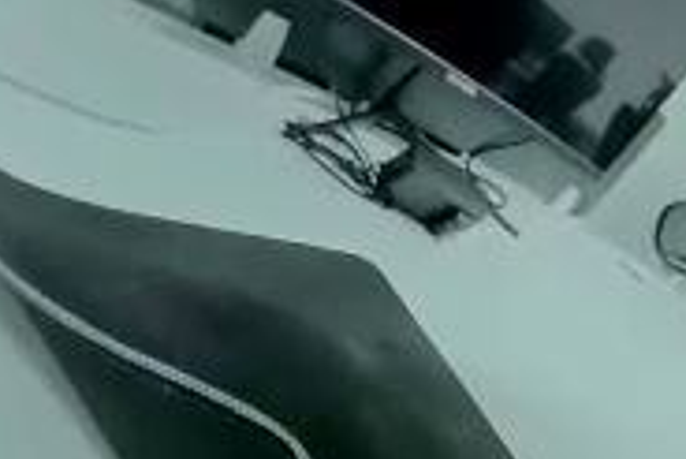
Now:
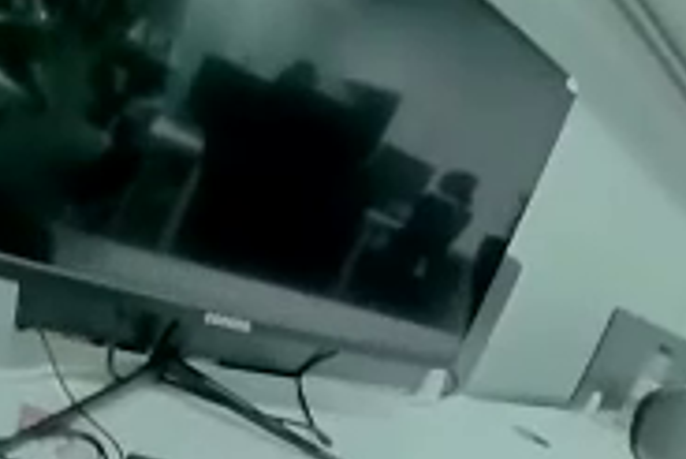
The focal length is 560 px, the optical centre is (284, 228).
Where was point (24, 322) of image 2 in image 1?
[281, 59]
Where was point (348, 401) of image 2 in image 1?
[505, 191]
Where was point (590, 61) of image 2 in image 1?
out of view
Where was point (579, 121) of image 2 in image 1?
out of view
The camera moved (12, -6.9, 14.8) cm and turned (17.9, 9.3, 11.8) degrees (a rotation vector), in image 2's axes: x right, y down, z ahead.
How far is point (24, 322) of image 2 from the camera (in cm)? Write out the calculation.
Match in image 1: (281, 59)
Lens distortion: too large to triangulate
Depth ≈ 49.6 cm
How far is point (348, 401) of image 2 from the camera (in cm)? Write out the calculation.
Match in image 1: (505, 191)
Lens distortion: too large to triangulate
Depth ≈ 68.9 cm
